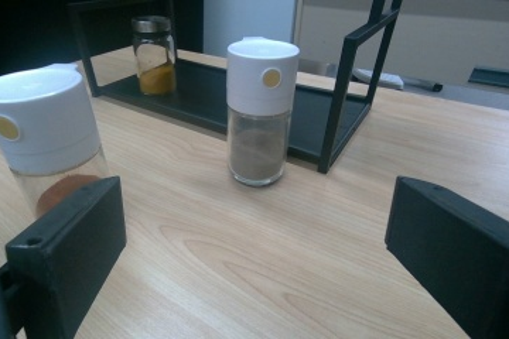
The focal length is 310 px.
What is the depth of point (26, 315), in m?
0.063
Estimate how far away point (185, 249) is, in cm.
25.4
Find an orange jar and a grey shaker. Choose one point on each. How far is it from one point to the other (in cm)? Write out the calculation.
Orange jar: at (41, 139), depth ~ 18.5 cm
Grey shaker: at (259, 109), depth ~ 27.0 cm
Gap in the image plane ~ 14.4 cm
Depth gap = 27.0 - 18.5 = 8.5 cm
Total distance = sqrt(gap in the image plane**2 + depth gap**2) = sqrt(14.4**2 + 8.5**2) = 16.7 cm
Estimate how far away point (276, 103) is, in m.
0.266
